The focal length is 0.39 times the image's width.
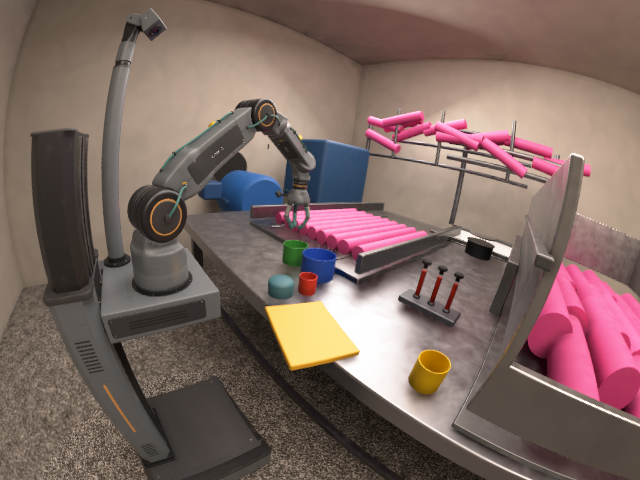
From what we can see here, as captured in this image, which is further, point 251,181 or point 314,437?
point 251,181

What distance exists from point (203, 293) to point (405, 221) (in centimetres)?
195.3

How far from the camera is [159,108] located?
184.7 centimetres

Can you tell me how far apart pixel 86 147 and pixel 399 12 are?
9.296 ft

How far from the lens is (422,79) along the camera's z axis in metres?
2.749

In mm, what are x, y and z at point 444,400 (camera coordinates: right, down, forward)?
(277, 357, 427)

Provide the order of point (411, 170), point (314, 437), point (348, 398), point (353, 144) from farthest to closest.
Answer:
point (353, 144) → point (411, 170) → point (348, 398) → point (314, 437)

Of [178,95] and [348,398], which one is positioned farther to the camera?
[178,95]

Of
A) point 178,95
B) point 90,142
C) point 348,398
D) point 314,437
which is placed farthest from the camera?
point 178,95

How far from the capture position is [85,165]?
356mm

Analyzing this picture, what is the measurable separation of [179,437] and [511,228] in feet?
10.861

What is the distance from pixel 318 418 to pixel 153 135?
2.617 m

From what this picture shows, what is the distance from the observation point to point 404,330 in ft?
2.241

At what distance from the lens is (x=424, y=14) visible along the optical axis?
63.40 inches

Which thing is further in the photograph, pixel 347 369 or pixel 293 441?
pixel 293 441

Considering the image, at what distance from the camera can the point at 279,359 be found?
149.3 centimetres

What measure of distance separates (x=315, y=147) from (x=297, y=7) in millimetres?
1694

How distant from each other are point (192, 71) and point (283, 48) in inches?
47.63

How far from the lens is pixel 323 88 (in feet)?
10.126

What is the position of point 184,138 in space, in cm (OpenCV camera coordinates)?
(-138.4, -103.7, 214.7)

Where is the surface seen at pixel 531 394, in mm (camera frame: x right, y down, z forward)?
(343, 251, 244)

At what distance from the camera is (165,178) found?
1.488 ft

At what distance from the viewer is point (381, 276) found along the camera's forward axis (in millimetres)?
1038
